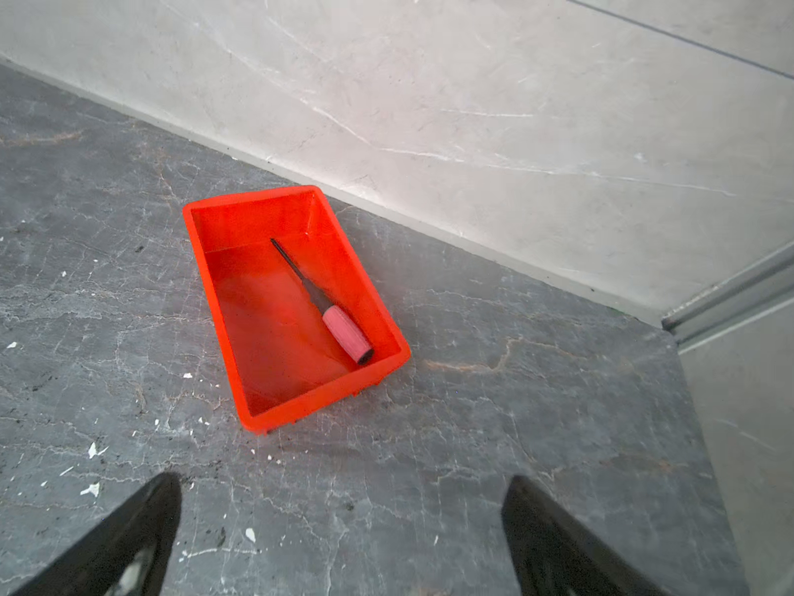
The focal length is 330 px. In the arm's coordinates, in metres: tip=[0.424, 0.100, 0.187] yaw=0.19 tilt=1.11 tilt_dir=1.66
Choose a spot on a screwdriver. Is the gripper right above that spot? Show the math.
Screwdriver: at (345, 332)
Spot straight below the gripper: (298, 528)
Error right in the image ≈ 0.027 m
Error up in the image ≈ 0.131 m
Image right, in the arm's axes = (cos(yaw), sin(yaw)) = (cos(0.19), sin(0.19)) = (0.982, 0.189)
Image up, in the arm's axes = (-sin(yaw), cos(yaw)) = (-0.189, 0.982)
Move = error right × image right + error up × image up = 0.027 × (0.982, 0.189) + 0.131 × (-0.189, 0.982) = (0.002, 0.134) m
Goal = tip + move = (0.424, 0.100) + (0.002, 0.134) = (0.426, 0.234) m
Length of the move = √(0.002² + 0.134²) = 0.134 m
Lined up (within 0.02 m)? 0.134 ≥ 0.02, so no
